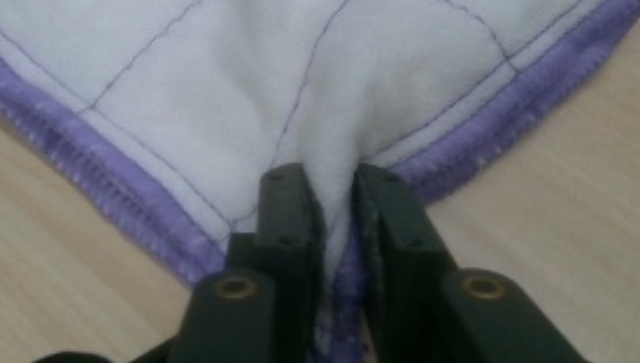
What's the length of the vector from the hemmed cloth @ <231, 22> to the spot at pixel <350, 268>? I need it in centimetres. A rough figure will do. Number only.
8
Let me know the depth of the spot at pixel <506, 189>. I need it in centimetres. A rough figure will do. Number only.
12
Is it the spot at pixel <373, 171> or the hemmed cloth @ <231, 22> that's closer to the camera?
spot at pixel <373, 171>
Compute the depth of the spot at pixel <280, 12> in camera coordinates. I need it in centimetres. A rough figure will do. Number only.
13
